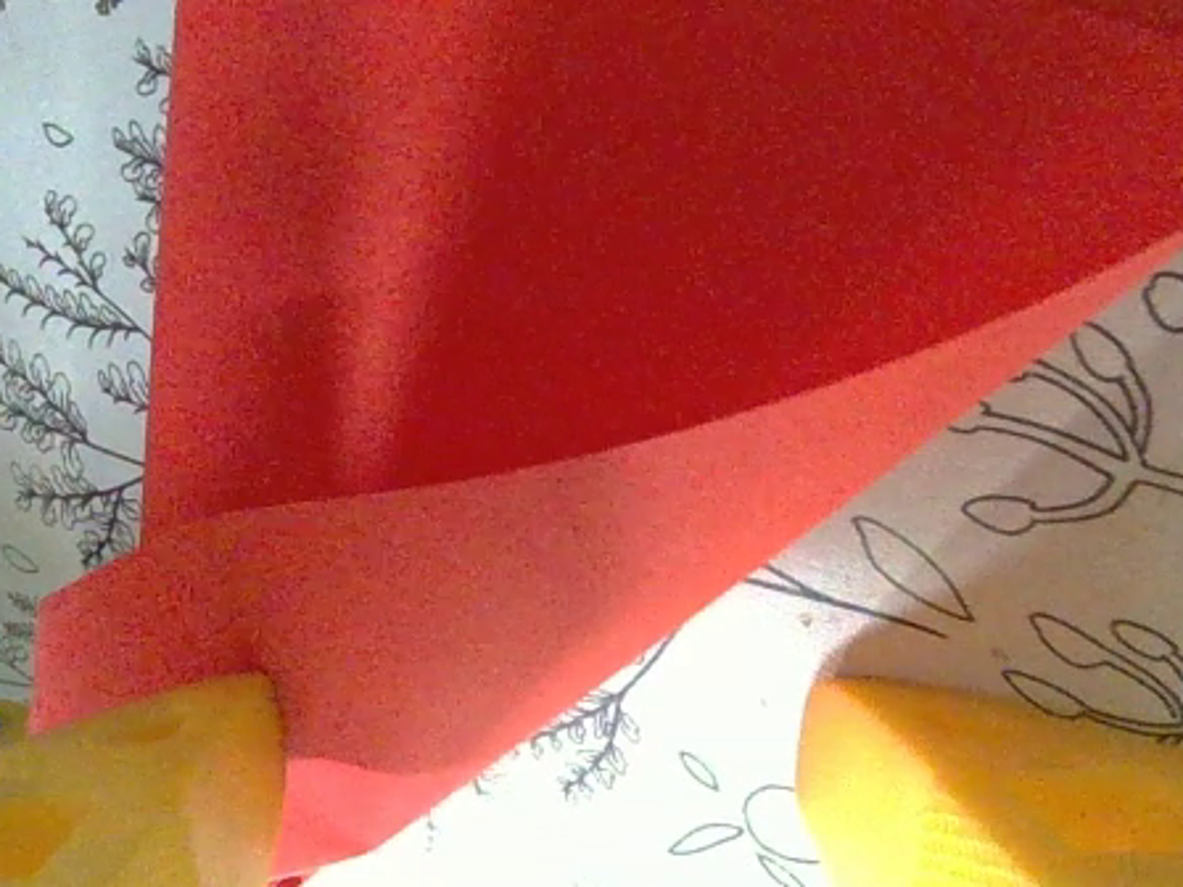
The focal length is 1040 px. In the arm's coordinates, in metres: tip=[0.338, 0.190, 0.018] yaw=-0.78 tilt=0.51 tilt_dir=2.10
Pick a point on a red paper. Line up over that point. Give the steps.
Red paper: pixel (603, 220)
Going straight down, the gripper lands at: (557, 719)
Error right in the image ≈ 0.004 m
Error up in the image ≈ 0.046 m
Image right, in the arm's axes = (cos(yaw), sin(yaw)) = (cos(-0.78), sin(-0.78)) = (0.711, -0.703)
Image up, in the arm's axes = (-sin(yaw), cos(yaw)) = (0.703, 0.711)
Move = error right × image right + error up × image up = 0.004 × (0.711, -0.703) + 0.046 × (0.703, 0.711) = (0.035, 0.030) m
Goal = tip + move = (0.338, 0.190) + (0.035, 0.030) = (0.373, 0.220) m
Distance to move = √(0.035² + 0.030²) = 0.046 m
Lined up already (within 0.02 m)? 0.046 ≥ 0.02, so no
